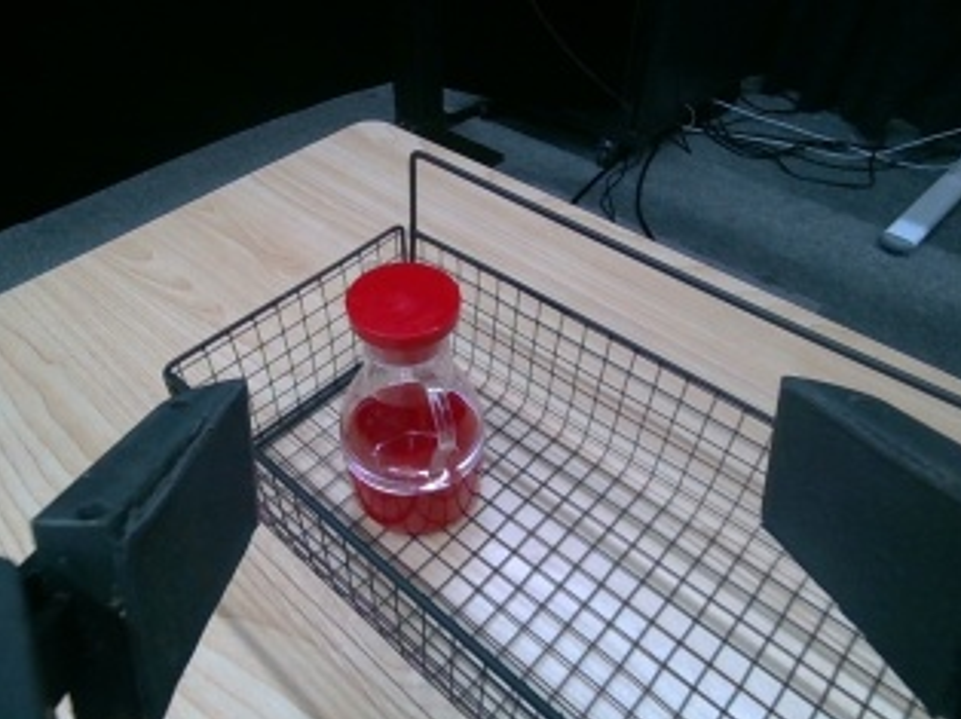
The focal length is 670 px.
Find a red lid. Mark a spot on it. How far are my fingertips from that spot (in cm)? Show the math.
Where the fingertips would meet: at (498, 405), depth ≈ 11.2 cm
Red lid: at (405, 298), depth ≈ 24.6 cm
Ahead = object depth − fingertip depth = 24.6 − 11.2 = 13.4 cm
Right of the fingertips ≈ -2.4 cm
Down from the fingertips ≈ -3.2 cm
Straight-line distance = √(ahead² + right² + down²) = √(13.4² + (-2.4)² + (-3.2)²) = 14.0 cm
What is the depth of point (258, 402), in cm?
37.0
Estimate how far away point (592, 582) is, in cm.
29.3
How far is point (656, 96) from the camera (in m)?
1.605
